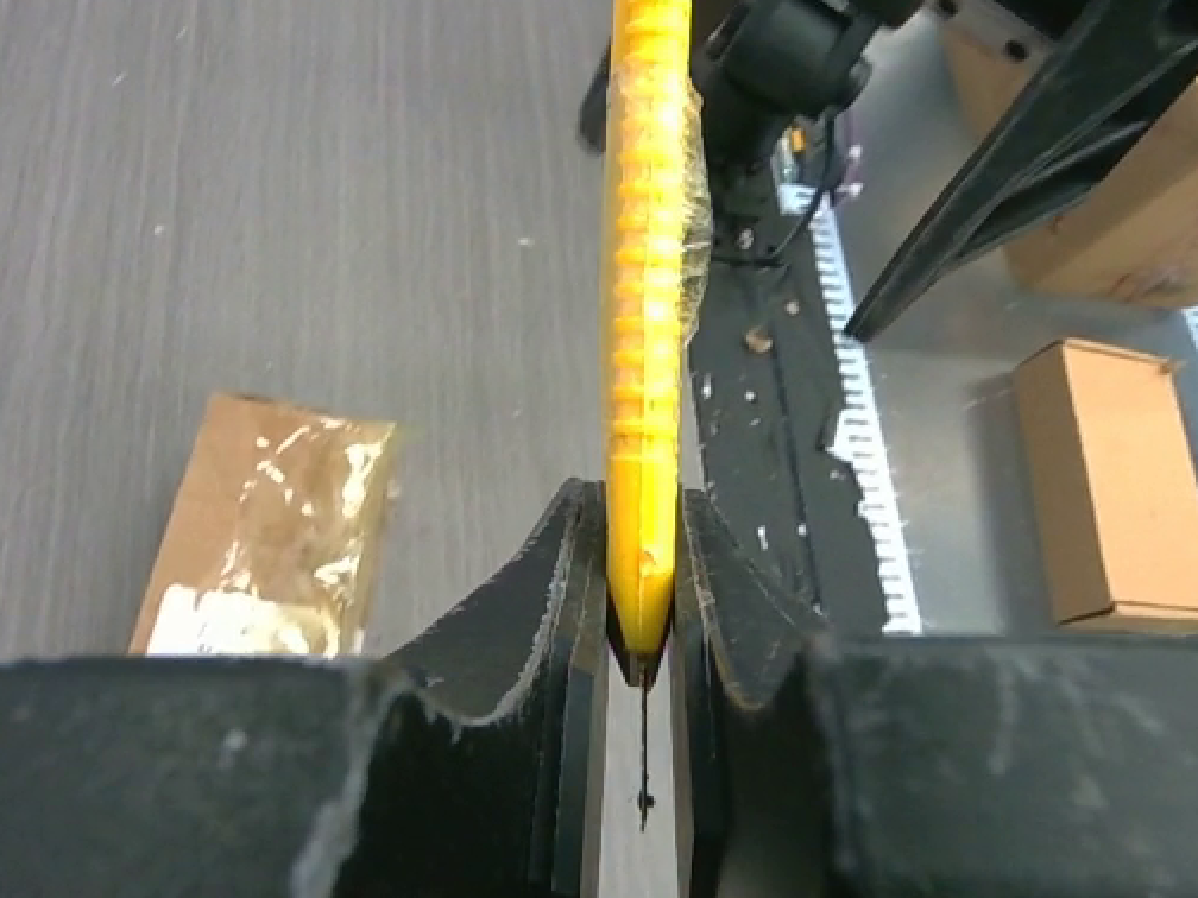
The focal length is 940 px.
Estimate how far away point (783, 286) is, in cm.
61.4
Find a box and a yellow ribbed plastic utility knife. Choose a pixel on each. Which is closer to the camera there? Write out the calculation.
Box: at (1132, 566), depth ≈ 55.7 cm
Yellow ribbed plastic utility knife: at (657, 174), depth ≈ 10.9 cm
Compare the depths: 10.9 < 55.7
Closer: yellow ribbed plastic utility knife
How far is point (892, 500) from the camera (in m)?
0.574
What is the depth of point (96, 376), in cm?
43.2
